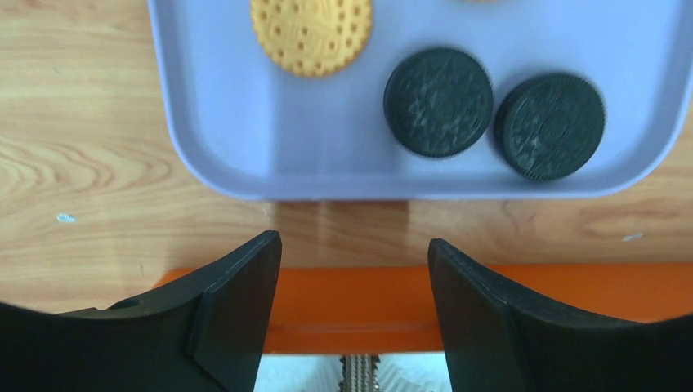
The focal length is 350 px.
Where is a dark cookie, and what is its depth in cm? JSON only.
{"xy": [439, 94], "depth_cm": 14.5}
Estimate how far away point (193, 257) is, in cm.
18.4
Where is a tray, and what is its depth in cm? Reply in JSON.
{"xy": [275, 143], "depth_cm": 16.4}
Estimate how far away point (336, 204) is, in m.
0.175
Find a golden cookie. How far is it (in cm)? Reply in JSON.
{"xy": [314, 32], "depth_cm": 13.9}
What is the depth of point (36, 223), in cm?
17.8
